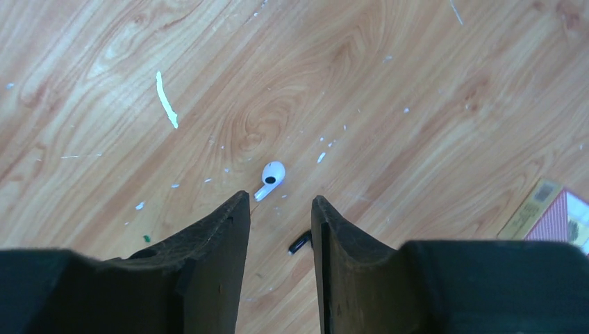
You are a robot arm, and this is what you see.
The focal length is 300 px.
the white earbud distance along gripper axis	47 mm.
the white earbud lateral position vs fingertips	Left: 5 mm.
